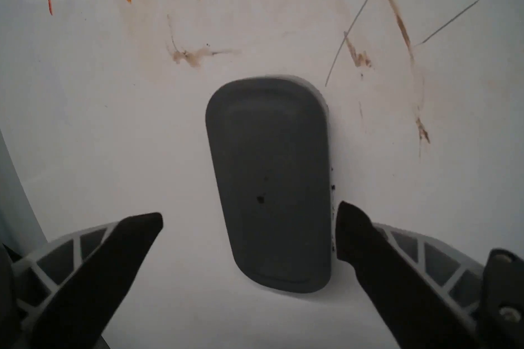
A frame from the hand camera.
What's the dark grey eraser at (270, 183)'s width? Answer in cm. 5.8
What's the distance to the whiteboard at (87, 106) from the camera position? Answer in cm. 19.4
